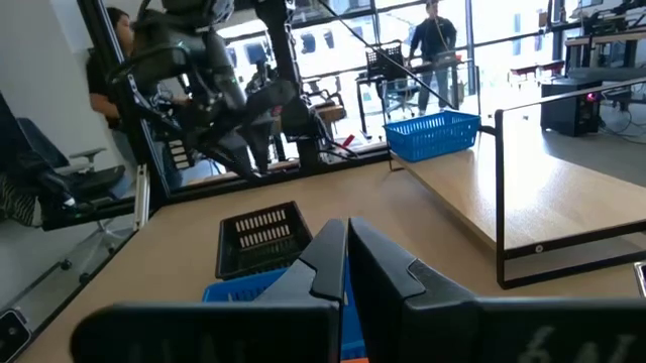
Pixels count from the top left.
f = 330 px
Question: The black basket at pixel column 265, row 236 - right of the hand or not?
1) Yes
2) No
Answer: 2) No

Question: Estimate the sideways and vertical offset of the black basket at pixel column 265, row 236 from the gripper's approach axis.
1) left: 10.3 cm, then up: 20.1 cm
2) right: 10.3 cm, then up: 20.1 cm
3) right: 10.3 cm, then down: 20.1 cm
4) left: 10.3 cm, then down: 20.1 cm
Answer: 4) left: 10.3 cm, then down: 20.1 cm

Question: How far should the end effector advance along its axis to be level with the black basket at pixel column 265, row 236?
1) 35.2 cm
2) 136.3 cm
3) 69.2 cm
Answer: 1) 35.2 cm

